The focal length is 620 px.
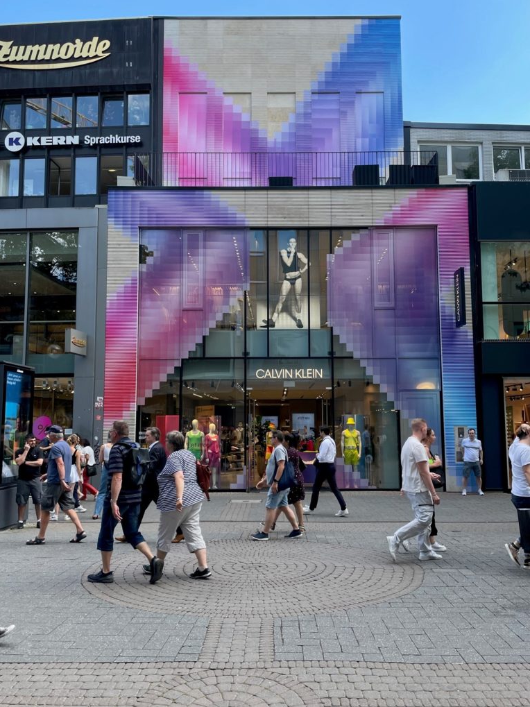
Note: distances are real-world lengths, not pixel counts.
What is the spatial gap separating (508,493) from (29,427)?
40.1 feet

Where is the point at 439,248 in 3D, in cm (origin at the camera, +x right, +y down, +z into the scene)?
(501, -301, 1794)

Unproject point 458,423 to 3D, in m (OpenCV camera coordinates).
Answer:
(5.34, 1.93, 17.19)

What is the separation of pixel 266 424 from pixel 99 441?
4737 millimetres

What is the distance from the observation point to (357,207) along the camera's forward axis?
59.5 feet

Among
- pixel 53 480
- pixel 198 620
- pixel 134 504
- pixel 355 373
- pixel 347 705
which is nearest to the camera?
pixel 347 705

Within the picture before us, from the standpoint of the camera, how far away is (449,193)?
59.4 ft

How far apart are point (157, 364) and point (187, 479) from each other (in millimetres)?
10650

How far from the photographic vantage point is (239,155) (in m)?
19.6

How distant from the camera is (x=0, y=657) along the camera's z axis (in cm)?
481

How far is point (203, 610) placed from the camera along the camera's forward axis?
6006mm

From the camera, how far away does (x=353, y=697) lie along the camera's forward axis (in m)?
4.08

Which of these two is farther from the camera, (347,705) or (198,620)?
(198,620)

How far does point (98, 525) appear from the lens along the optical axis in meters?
11.6

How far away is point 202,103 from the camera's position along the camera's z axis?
2002 centimetres

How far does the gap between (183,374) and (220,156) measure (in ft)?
23.4

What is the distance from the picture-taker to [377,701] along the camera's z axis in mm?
4030

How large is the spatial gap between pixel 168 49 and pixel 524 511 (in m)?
18.5

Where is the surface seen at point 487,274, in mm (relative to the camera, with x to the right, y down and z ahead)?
(6365, -2263, 17877)

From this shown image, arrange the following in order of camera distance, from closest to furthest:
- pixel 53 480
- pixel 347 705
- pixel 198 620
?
pixel 347 705, pixel 198 620, pixel 53 480

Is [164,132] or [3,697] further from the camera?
[164,132]

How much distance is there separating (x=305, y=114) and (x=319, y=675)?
18411mm
